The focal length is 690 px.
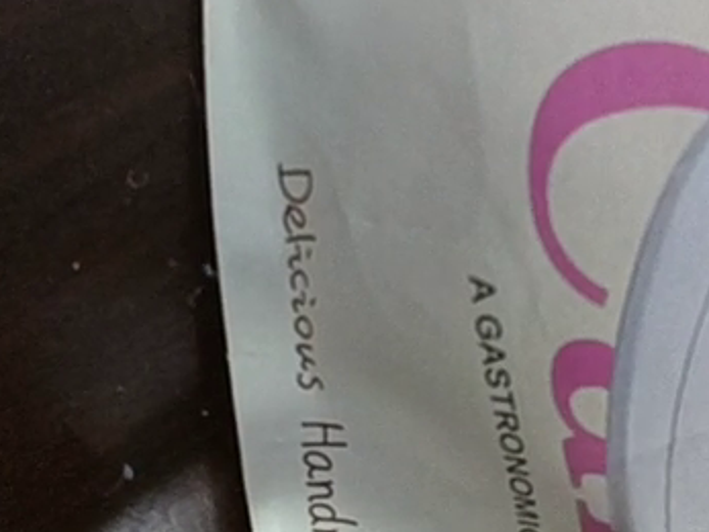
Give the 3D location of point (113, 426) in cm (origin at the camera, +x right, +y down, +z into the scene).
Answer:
(-4.3, 2.8, 11.4)

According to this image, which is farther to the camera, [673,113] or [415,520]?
[415,520]

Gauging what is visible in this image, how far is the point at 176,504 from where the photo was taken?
12.2 centimetres

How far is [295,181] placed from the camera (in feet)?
0.369

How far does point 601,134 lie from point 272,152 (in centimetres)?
5.4

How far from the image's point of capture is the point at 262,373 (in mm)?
121

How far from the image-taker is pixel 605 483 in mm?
92

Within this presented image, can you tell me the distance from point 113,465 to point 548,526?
0.074 m

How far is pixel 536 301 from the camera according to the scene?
0.309 ft

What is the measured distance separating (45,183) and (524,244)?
0.248ft

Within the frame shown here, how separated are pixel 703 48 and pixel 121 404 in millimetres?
107

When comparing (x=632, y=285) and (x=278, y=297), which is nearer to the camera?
(x=632, y=285)

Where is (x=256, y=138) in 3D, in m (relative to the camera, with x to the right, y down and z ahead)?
(-0.017, -0.022, 0.115)

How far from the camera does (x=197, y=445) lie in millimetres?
124

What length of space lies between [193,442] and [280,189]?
0.050 metres

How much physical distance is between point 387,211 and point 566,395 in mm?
39

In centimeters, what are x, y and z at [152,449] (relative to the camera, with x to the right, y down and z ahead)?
(-3.7, 3.3, 11.8)

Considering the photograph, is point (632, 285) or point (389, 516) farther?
point (389, 516)

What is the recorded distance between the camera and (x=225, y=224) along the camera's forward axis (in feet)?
0.396

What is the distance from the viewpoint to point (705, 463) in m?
0.084

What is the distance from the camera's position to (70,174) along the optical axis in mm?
107
